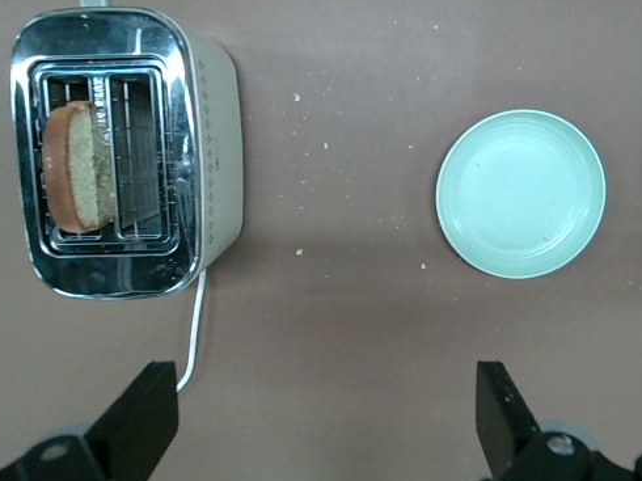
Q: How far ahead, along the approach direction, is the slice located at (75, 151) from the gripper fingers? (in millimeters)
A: 230
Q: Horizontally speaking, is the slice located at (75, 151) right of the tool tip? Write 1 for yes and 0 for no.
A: 0
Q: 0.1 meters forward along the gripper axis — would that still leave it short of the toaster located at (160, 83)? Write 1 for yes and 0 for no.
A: 1
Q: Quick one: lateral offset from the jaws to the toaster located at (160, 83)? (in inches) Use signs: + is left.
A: 6.1
